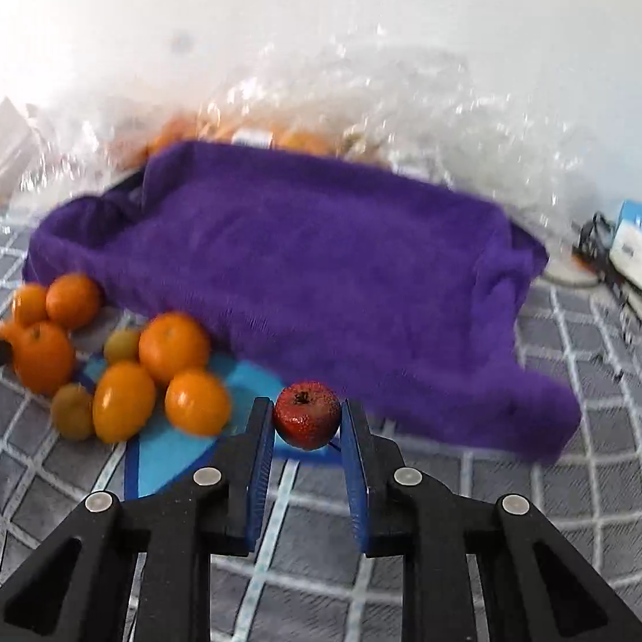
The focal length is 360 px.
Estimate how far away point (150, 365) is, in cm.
16.9
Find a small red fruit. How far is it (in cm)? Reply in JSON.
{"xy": [306, 415], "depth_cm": 10.7}
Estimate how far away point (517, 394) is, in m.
0.142
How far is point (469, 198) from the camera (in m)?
0.273
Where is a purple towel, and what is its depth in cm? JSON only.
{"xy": [301, 248], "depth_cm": 26.1}
